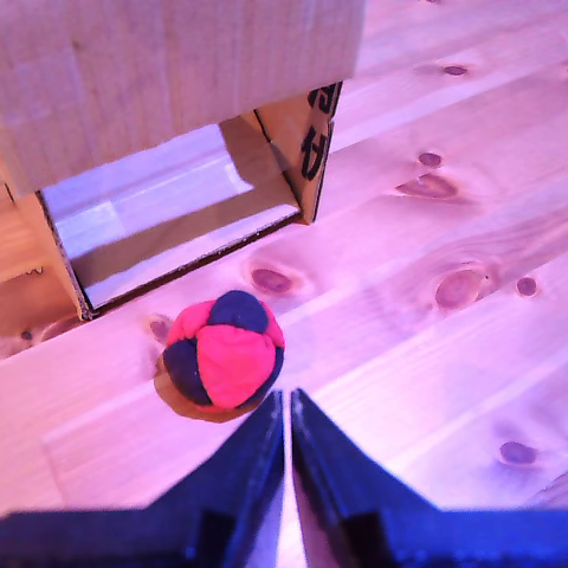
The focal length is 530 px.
1. Verify: width of the footbag at <223, 353> > 3 centimeters?
Yes.
2. please estimate depth for the dice tower at <137, 83>
Give it in cm.
18.7
3. How far is the wooden table at <497, 391> from the footbag at <223, 353> (cm)?
14.6
4. Is the footbag at <223, 353> or the wooden table at <497, 391> the nearer one?
footbag
